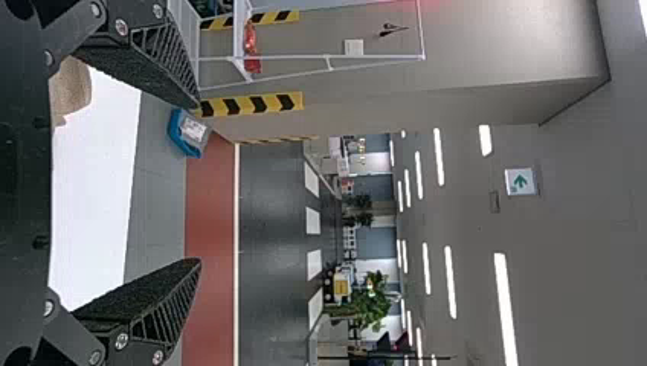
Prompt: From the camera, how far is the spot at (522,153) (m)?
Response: 3.14 metres

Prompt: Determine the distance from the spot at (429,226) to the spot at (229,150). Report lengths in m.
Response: 5.95 metres

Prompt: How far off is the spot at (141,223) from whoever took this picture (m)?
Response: 1.73 metres

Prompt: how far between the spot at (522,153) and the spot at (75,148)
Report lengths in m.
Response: 3.49 metres

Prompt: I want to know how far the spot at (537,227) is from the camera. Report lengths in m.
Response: 2.92 metres

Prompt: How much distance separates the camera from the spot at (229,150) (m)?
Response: 2.98 metres

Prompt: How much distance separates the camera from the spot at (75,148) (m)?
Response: 0.42 metres

